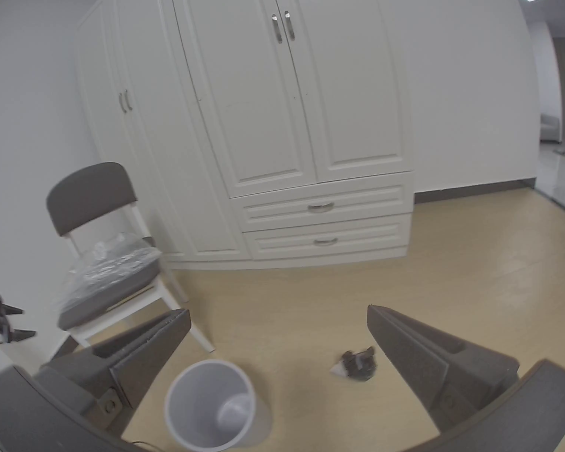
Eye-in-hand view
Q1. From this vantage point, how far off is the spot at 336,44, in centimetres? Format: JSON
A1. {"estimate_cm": 48.1}

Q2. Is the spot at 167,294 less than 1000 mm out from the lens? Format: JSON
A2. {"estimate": true}

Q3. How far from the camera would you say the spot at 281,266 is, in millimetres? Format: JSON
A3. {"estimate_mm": 1044}

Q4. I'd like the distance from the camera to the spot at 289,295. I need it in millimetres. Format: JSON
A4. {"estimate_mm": 874}

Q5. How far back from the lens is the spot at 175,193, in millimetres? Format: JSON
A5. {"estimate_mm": 885}

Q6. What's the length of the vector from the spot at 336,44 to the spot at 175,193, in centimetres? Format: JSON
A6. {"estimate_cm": 94.5}

